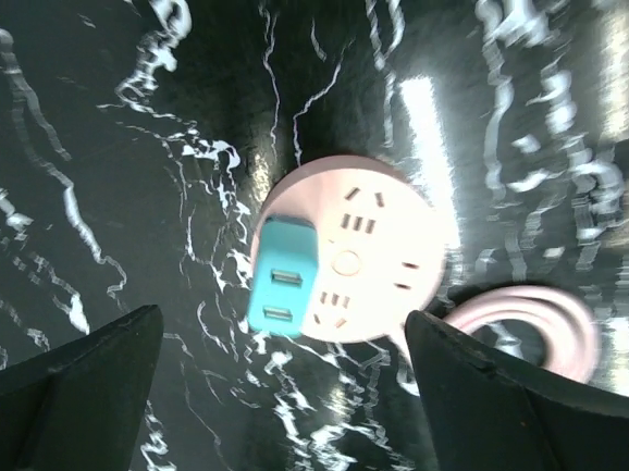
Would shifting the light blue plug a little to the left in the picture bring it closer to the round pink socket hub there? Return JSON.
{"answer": "no"}
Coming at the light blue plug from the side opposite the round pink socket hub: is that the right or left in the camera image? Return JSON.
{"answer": "left"}
